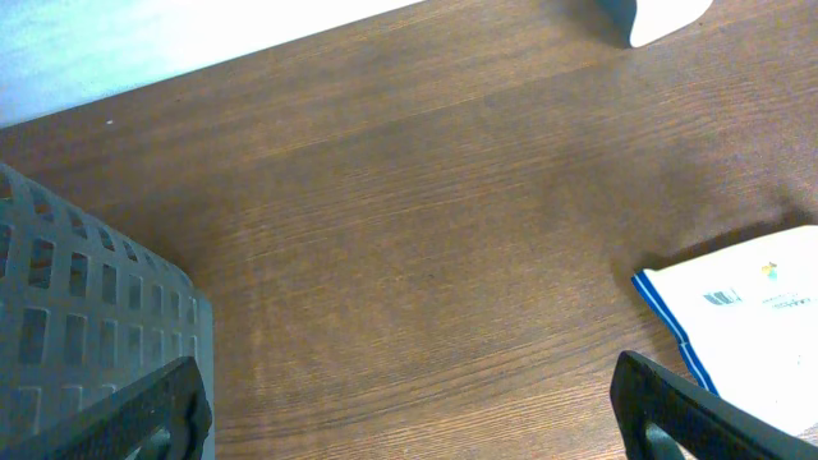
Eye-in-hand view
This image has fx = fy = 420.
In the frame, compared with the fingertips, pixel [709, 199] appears higher.
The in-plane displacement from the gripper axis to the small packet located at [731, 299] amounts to 0.25 m to the right and 0.11 m down.
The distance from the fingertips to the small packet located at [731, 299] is 0.33 m.
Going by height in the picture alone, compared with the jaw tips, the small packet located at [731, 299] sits higher.
